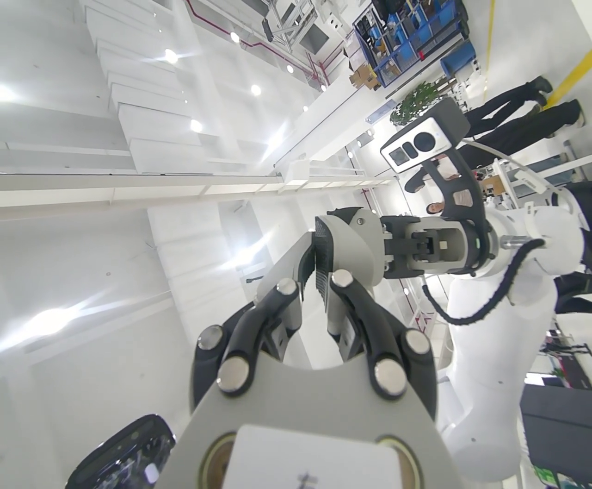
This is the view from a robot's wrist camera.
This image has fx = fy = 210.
- The surface at 136,52 closer than 200 cm to the lens?
A) Yes B) No
- B)
- Which has the larger distance to the camera, the surface at 103,319 or the surface at 309,212?
A) the surface at 309,212 B) the surface at 103,319
- A)
- Which one is deeper in the image, the surface at 425,256 or the surface at 140,347?
A) the surface at 140,347 B) the surface at 425,256
- A)
- How far from the camera would you say the surface at 122,61 is?
A) 361 cm B) 533 cm C) 786 cm
- A)
- What's the spatial distance between the surface at 122,61 and the surface at 103,319?
A) 204 cm B) 447 cm
- B)
- Has the surface at 145,18 got more than 1000 cm of space between it and the camera?
A) Yes B) No
- B)
- Roughly how far is the surface at 309,212 from the surface at 145,18 in the actual scene?
A) 532 cm B) 905 cm
- A)
